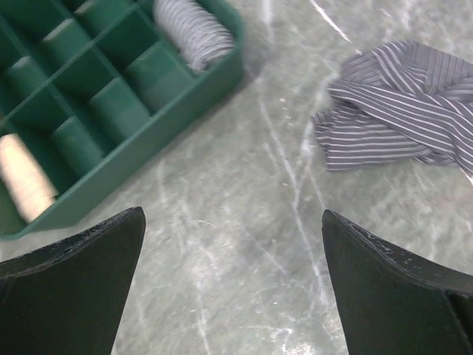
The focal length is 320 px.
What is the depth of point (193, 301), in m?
0.346
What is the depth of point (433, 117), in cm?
33.7
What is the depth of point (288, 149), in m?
0.354
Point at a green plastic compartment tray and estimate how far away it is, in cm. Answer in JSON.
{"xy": [72, 63], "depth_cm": 32.4}
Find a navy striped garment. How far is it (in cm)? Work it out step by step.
Location: (431, 110)
Endpoints: (434, 163), (440, 52)
Apparent size = √((440 - 434)² + (163 - 52)²) = 111 px
Real size ≈ 12.4 cm
Depth = focal length × real size / apparent size = 320 × 12.4 / 111 = 35.7 cm
